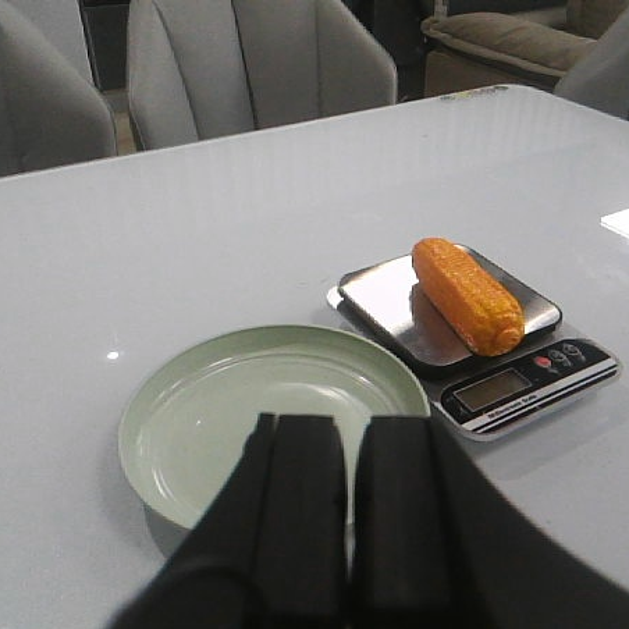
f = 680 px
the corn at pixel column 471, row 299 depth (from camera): 47.1cm
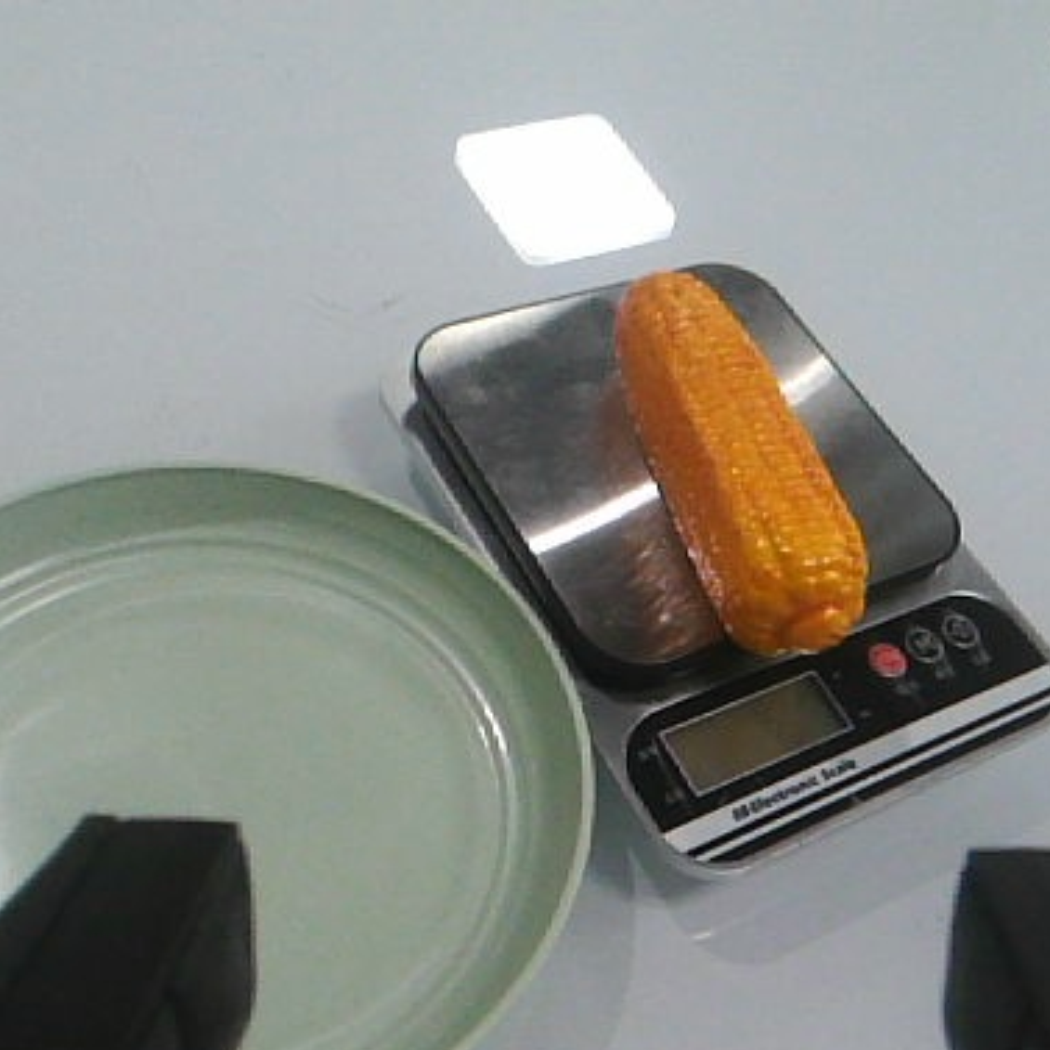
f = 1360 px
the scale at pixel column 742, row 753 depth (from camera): 37.6cm
